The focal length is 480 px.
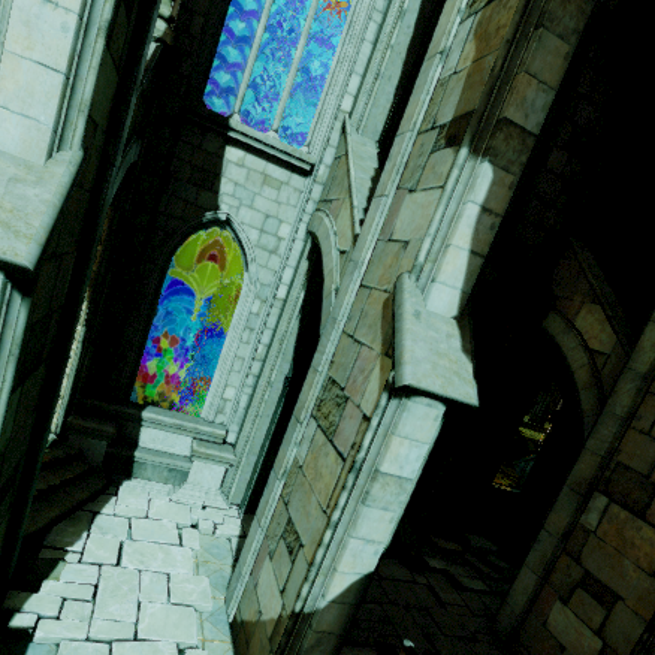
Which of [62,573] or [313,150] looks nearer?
[62,573]

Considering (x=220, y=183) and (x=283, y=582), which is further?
(x=220, y=183)

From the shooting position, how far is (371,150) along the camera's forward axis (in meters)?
9.67

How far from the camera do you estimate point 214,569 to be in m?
8.31

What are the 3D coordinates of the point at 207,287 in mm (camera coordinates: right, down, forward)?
(-4613, -1419, 18086)

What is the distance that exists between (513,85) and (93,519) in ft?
30.2

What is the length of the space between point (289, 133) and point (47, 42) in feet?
48.4

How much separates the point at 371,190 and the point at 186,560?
7.33 metres

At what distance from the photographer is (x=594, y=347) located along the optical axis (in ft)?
33.2

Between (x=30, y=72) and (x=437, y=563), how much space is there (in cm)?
1175

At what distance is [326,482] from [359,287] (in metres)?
2.67

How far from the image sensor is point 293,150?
991 centimetres

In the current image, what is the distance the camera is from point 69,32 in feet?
12.7

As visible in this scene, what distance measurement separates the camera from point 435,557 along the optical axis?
11.4 metres

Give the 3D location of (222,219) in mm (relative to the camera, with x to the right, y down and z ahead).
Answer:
(-2192, -2162, 9940)

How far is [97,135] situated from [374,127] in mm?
6179

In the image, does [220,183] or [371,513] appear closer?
[371,513]

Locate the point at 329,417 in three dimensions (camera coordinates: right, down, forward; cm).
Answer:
(1, 123, 629)

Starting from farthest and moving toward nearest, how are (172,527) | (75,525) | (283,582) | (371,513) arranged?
(172,527) → (75,525) → (283,582) → (371,513)

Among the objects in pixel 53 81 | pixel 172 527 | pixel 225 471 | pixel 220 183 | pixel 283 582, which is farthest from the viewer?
pixel 225 471

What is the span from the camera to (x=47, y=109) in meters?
3.90

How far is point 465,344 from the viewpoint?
5.29m

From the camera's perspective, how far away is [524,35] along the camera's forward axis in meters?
5.15
